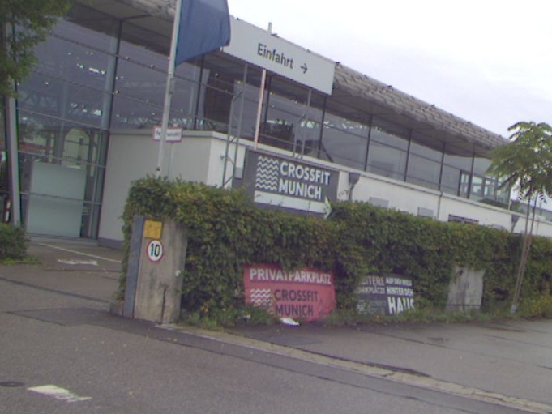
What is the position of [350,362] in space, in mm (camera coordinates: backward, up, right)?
(-8355, -1586, 795)

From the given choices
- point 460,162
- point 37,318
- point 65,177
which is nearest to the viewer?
point 37,318

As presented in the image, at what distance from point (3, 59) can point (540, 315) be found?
44.4 feet

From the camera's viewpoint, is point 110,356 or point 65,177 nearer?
point 110,356

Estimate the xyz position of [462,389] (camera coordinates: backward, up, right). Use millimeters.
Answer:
(-7401, -1671, 1773)

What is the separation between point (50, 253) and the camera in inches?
768

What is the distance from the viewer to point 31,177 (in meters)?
27.2

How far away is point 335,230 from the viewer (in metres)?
12.5

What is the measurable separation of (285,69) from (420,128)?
25950 mm

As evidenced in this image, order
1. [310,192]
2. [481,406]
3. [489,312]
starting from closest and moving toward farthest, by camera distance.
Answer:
[481,406] < [310,192] < [489,312]

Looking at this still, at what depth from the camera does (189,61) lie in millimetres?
10577

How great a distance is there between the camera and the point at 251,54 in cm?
1193

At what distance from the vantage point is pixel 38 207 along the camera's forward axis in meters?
23.4

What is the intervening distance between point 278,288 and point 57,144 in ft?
54.3

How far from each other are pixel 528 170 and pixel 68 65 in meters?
20.4

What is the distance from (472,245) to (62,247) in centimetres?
1104

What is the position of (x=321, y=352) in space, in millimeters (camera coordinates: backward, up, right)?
(-8827, -1556, 513)

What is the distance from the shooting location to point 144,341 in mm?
8650

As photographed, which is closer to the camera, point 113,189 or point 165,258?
point 165,258

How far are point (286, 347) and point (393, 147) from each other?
2883cm

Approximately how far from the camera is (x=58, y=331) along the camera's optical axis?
8971 millimetres

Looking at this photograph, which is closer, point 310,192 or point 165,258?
point 165,258

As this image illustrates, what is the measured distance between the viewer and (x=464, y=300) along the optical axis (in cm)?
1663
